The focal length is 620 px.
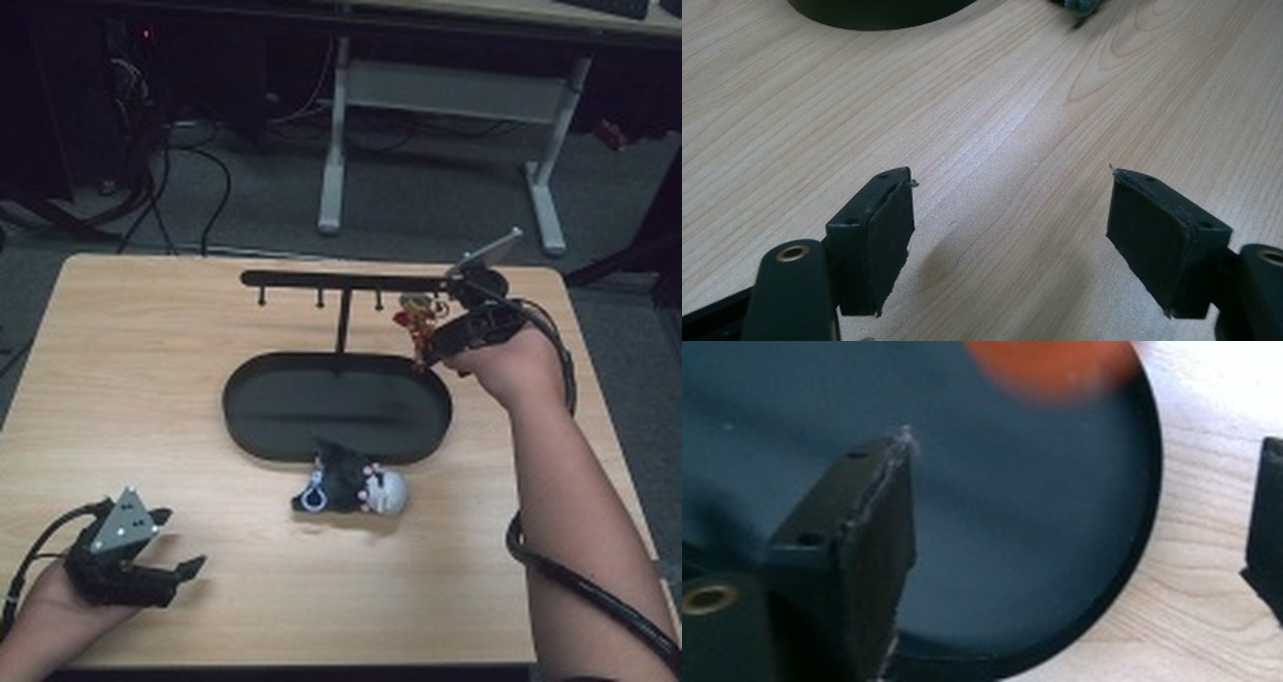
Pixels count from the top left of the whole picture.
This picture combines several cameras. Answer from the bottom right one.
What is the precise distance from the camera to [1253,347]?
21.9 centimetres

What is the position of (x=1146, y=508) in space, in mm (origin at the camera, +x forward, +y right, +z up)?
(223, 60, 1)

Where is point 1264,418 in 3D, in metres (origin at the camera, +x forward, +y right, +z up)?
(0.219, 0.105, 0.035)

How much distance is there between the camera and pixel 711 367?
0.814 ft

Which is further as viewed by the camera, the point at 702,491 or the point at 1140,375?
the point at 702,491

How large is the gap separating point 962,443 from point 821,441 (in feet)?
0.181

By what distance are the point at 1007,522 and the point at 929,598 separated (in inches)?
1.63

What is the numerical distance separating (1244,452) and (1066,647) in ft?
0.318

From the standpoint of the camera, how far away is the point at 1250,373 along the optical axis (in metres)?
0.219

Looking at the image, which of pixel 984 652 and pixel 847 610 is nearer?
pixel 847 610

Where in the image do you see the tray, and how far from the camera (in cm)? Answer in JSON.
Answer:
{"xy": [717, 345], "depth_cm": 24.8}

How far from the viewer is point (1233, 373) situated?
220mm

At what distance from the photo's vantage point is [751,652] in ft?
0.205

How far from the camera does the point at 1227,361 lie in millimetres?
221

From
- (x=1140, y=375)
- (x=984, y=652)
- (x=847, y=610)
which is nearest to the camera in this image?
(x=847, y=610)

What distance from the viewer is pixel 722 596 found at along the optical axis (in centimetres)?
7.1

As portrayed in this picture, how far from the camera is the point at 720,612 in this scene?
6.8 centimetres
